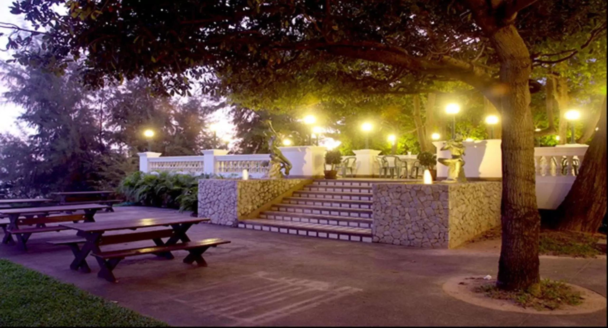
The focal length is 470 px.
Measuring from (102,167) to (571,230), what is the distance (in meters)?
22.3

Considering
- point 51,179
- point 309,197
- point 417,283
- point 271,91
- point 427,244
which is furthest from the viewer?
point 51,179

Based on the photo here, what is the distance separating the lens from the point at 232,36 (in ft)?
26.0

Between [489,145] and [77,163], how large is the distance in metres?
22.3

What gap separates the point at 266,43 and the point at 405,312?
210 inches

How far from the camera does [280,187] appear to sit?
595 inches

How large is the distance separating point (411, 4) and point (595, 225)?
645cm

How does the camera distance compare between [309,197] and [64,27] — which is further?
[309,197]

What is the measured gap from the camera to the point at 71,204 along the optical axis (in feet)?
53.5

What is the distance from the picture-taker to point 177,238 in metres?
8.28

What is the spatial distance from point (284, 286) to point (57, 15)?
5.79 meters

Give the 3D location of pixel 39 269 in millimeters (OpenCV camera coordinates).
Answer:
(-4299, 1707, 7684)

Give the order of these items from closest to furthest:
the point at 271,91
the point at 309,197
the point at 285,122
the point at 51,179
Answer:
the point at 271,91
the point at 309,197
the point at 51,179
the point at 285,122

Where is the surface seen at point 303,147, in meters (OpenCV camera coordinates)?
(-0.01, -0.56, 16.56)

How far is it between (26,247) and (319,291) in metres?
7.02

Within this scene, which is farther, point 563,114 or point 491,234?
point 563,114

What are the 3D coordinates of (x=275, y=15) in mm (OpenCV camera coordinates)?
(-509, -2704, 8594)

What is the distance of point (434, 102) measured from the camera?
76.7 feet

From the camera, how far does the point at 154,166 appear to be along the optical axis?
23312 mm

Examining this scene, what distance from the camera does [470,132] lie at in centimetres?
3028

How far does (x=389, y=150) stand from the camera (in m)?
36.8

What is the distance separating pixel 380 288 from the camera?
6.29 metres

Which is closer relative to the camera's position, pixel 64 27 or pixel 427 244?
pixel 64 27
